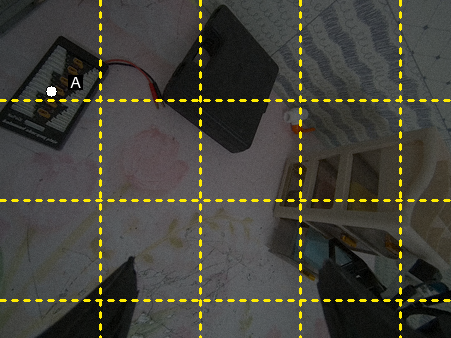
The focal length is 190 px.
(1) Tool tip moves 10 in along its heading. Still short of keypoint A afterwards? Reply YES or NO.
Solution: NO
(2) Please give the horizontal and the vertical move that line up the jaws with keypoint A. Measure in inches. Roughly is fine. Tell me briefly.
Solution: Roughly 10 in to the left and 2 in up.
